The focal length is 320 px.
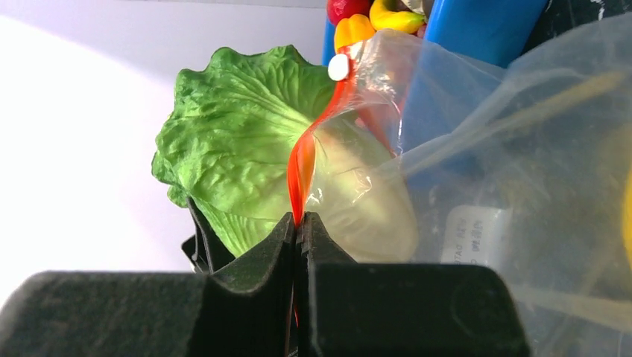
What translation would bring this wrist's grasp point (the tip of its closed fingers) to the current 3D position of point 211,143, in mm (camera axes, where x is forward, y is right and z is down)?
(45, -55, -40)

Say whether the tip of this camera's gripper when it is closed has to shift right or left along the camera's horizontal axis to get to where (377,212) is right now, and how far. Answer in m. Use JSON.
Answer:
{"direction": "right", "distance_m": 0.041}

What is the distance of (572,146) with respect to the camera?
0.812ft

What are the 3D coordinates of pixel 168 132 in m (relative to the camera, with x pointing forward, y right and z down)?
(0.198, -0.091, -0.031)

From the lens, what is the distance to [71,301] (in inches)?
1.23

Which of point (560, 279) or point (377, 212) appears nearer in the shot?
point (377, 212)

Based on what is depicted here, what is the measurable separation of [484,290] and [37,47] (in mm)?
979

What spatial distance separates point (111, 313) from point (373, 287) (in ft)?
0.084

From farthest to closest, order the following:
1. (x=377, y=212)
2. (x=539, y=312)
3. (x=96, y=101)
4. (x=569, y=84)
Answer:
(x=96, y=101)
(x=569, y=84)
(x=539, y=312)
(x=377, y=212)

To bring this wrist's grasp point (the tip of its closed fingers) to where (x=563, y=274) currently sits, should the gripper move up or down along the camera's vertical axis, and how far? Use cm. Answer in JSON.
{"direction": "down", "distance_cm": 5.1}

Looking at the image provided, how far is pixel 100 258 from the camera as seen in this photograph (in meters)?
0.676

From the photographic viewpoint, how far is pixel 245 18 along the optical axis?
79.7 cm

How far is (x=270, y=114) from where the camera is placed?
201 mm

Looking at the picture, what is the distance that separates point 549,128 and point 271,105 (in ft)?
0.714

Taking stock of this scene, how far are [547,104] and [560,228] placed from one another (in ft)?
0.325

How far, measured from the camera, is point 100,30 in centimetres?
73.6

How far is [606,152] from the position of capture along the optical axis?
0.784ft

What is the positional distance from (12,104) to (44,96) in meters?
0.063

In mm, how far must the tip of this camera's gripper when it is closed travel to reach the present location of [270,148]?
63

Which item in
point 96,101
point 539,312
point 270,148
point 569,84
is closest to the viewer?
point 270,148

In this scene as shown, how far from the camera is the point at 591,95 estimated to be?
24.9 centimetres

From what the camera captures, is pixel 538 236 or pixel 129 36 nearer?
pixel 538 236

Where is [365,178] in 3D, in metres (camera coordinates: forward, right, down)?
(0.177, 0.027, -0.002)

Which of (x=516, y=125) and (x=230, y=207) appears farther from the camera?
(x=516, y=125)

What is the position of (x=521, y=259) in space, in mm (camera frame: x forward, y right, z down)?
(230, 147, 56)

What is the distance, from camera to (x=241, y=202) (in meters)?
0.188

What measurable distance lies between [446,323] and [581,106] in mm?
303
